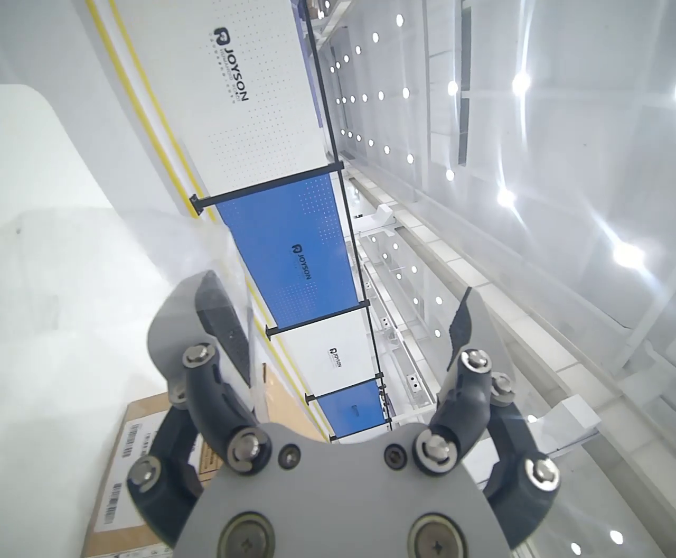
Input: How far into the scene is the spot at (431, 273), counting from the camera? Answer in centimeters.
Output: 778.3 cm.
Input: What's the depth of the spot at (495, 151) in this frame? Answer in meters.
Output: 5.378 m.
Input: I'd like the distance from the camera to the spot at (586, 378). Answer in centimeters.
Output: 435.5 cm.
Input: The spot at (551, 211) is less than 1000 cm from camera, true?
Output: Yes.
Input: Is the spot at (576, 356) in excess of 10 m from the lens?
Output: No.
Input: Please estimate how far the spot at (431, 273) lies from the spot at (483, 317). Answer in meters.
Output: 8.141 m.
